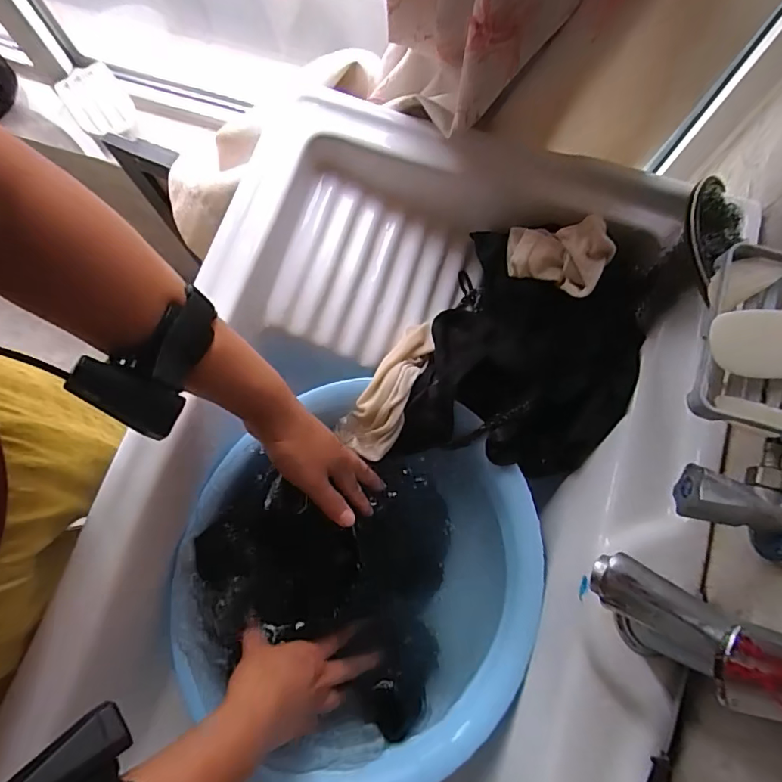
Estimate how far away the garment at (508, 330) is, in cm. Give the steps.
Opposite edges: (360, 394), (633, 392)
Physical size ≈ 27.1 cm
Size in the image = √((633 − 360)² + (394 − 392)²) = 273 px
Focal length ≈ 490 px
Distance = focal length × physical size ÷ size in the image = 490 × 27.1 ÷ 273 = 48.6 cm
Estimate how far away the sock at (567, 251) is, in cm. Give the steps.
Opposite edges: (506, 251), (615, 251)
Physical size ≈ 10.5 cm
Size in the image = 615 − 506 = 109 px
Distance = focal length × physical size ÷ size in the image = 490 × 10.5 ÷ 109 = 47.2 cm
